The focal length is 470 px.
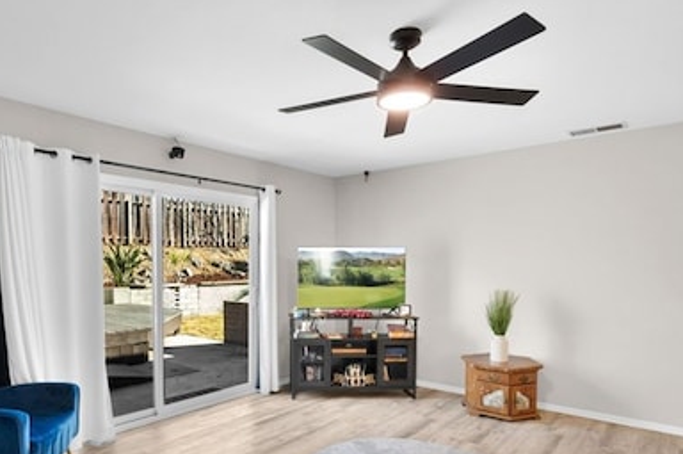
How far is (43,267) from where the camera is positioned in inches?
118

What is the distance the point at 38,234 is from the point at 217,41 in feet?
6.02

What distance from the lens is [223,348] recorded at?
523cm

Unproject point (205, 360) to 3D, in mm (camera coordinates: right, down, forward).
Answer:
(-1602, 1558, 5189)

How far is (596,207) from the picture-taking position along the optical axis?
177 inches

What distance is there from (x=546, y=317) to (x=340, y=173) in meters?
2.68

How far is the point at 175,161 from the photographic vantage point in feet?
13.4

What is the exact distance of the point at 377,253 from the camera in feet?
16.3

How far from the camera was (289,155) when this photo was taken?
4.83 m

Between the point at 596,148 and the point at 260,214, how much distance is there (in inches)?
121

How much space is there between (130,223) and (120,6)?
212 centimetres

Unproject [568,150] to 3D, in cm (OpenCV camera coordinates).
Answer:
(195, -64, 465)

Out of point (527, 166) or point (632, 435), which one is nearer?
point (632, 435)

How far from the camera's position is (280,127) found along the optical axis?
384 cm

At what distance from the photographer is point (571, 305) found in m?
4.51

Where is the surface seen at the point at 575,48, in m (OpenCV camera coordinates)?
(1.16, -0.88, 2.76)

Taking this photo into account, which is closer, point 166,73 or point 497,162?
point 166,73

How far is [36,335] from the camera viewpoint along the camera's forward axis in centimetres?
285

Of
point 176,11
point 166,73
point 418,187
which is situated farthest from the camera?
point 418,187

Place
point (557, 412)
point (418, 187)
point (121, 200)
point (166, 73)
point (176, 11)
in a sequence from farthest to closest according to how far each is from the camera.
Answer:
1. point (418, 187)
2. point (557, 412)
3. point (121, 200)
4. point (166, 73)
5. point (176, 11)

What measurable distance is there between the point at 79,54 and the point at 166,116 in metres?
1.02

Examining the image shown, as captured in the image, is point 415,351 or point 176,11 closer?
point 176,11

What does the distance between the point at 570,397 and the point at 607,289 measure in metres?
1.02
